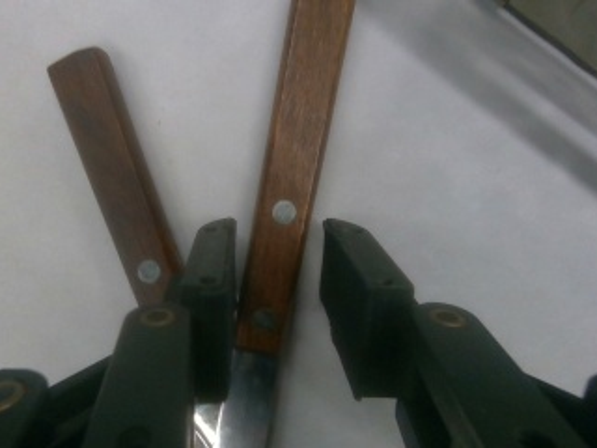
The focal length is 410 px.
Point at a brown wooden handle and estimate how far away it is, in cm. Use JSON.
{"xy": [81, 73], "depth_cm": 10.5}
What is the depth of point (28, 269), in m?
0.12
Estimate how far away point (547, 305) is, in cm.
10.9
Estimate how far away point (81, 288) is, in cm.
11.6
